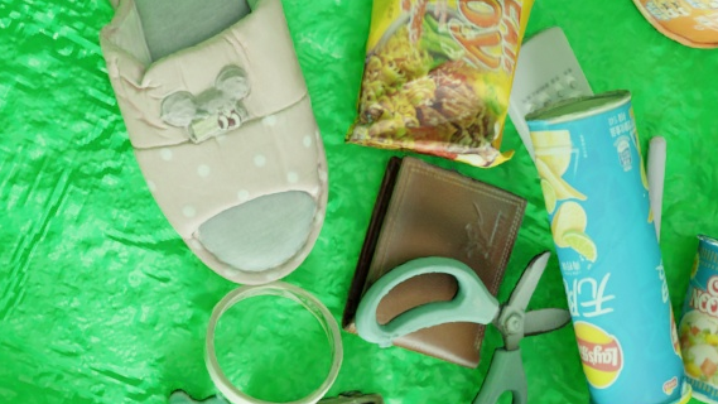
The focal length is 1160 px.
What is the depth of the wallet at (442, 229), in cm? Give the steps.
Opposite edges: (459, 173), (406, 349)
Actual size ~ 12.1 cm
Size in pixels = sqrt((459 - 406)**2 + (349 - 173)**2) = 184 px
Distance from the camera = focal length * actual size / size in pixels = 1160 * 12.1 / 184 = 76.3 cm
